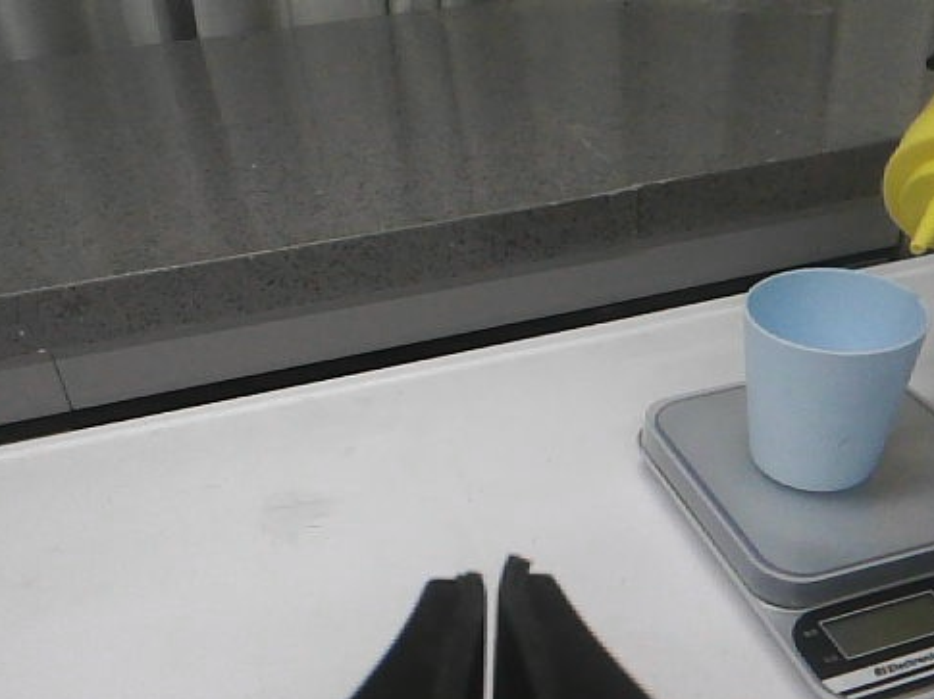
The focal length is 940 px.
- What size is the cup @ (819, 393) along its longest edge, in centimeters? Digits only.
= 10.0
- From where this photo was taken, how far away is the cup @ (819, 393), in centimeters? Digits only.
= 39.6
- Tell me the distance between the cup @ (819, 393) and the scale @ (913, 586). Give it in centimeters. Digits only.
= 9.4
